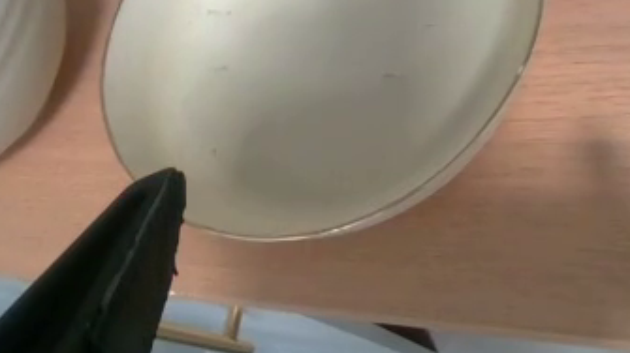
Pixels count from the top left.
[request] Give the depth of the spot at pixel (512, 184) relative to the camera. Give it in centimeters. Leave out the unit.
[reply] 18.3
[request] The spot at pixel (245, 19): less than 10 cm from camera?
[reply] No
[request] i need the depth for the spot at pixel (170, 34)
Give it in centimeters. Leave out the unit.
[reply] 23.3
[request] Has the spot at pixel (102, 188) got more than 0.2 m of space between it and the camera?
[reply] Yes
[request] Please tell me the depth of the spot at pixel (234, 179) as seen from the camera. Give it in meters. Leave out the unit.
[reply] 0.215
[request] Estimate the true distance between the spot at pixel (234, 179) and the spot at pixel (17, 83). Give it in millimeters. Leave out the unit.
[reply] 82
